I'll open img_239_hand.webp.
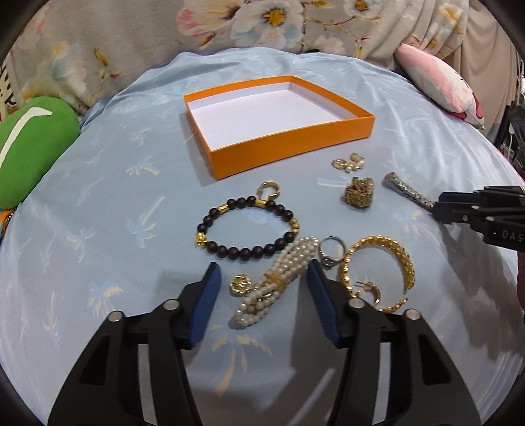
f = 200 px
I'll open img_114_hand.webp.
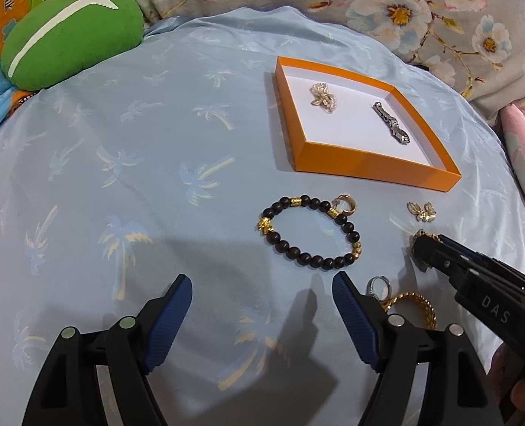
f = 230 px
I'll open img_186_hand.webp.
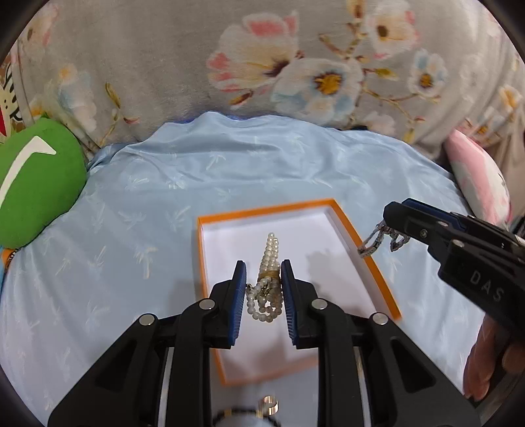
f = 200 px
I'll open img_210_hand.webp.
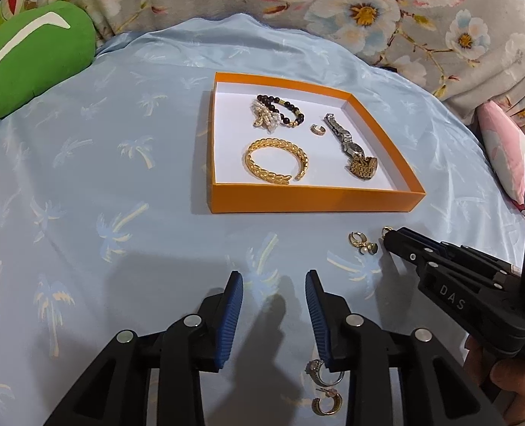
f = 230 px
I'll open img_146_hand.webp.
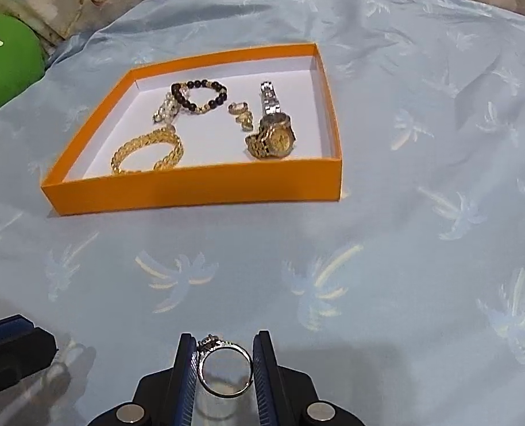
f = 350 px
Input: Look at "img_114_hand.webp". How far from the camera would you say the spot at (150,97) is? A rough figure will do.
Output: Looks like 22 centimeters.
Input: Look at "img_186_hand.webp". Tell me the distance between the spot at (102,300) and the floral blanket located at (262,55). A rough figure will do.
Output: The distance is about 48 centimeters.
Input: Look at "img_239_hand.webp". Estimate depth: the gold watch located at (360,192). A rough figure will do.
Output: Close to 15 centimeters.
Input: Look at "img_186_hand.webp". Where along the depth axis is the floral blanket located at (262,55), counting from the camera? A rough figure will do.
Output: Looks like 30 centimeters.
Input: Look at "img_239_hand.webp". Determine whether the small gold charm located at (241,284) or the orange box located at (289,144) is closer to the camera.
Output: Going with the small gold charm.
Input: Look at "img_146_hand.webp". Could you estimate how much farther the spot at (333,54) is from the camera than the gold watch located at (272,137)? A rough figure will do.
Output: 13 centimeters farther.
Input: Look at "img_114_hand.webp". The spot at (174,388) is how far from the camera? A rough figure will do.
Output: Somewhere near 9 centimeters.
